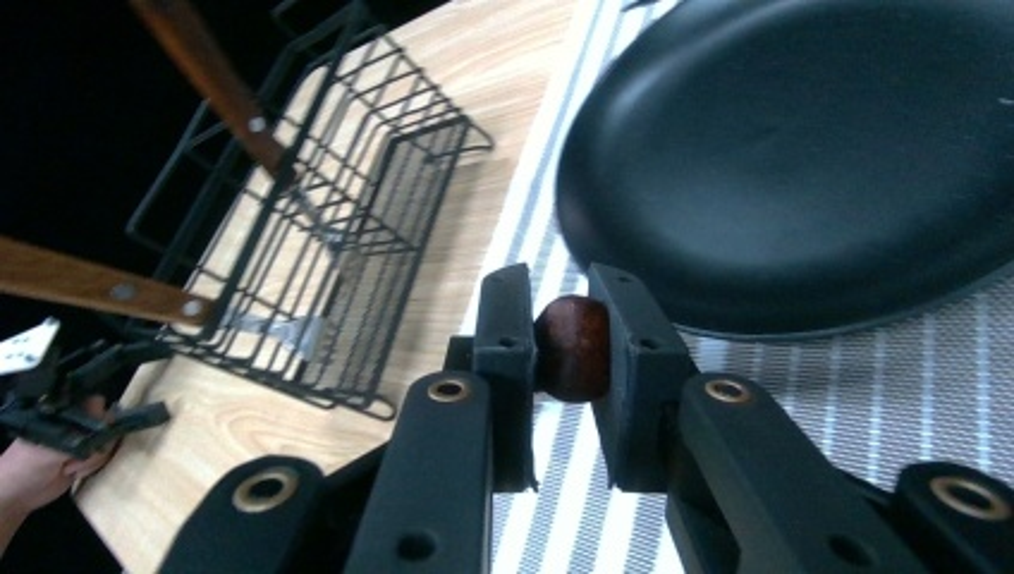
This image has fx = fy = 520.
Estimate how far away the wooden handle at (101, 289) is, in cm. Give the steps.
Physical size ≈ 1.5 cm
Edge pixels: (95, 310), (107, 269)
Size in pixels = √((107 − 95)² + (310 − 269)²) = 43 px
Distance = focal length × physical size ÷ size in pixels = 520 × 1.5 ÷ 43 = 18.1 cm
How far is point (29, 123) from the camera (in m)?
0.808
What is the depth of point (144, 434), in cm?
51.1
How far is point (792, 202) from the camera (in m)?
0.211
